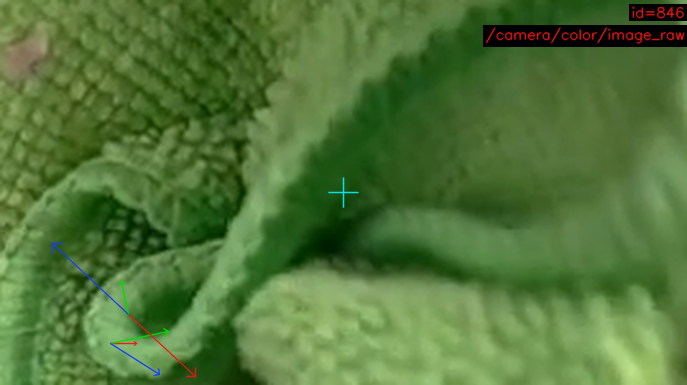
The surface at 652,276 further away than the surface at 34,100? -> Nope.
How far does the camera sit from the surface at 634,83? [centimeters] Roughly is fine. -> 6
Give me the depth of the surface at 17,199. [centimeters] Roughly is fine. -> 11
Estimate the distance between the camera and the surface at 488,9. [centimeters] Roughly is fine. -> 7
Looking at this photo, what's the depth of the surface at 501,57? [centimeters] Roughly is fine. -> 7
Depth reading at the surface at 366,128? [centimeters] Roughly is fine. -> 8
